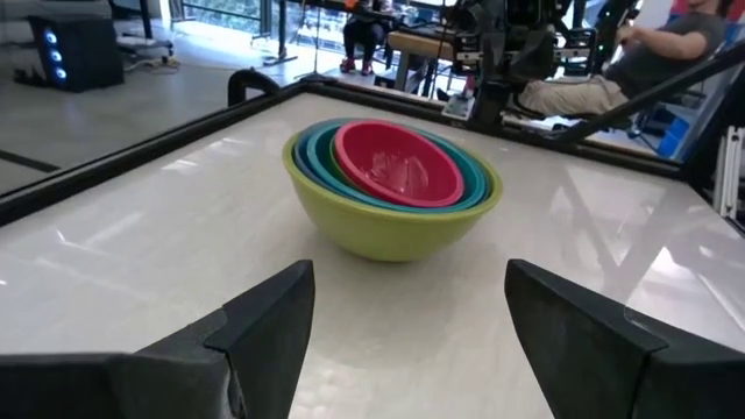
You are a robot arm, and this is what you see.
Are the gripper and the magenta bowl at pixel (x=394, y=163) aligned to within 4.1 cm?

yes

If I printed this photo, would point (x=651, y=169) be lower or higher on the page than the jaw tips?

higher

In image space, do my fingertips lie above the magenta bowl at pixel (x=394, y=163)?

no

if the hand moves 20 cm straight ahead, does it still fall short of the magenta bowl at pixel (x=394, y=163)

yes

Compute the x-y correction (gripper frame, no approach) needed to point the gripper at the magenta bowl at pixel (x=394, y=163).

right: 0.6 cm, then down: 2.4 cm

